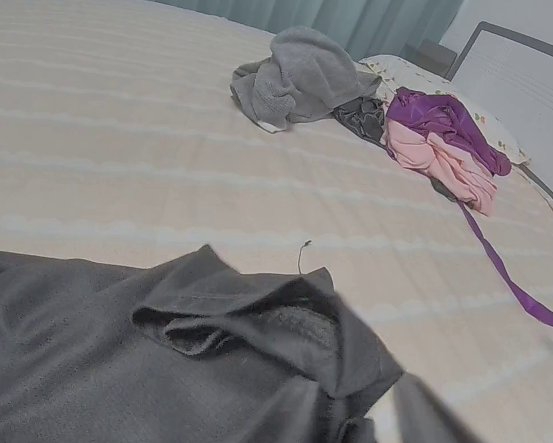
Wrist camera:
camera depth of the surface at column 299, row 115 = 43.6 centimetres
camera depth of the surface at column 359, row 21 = 133.4 centimetres
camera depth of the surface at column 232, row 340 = 16.8 centimetres
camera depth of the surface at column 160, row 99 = 37.4 centimetres
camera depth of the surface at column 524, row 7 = 77.7 centimetres
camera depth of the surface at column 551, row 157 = 66.1 centimetres
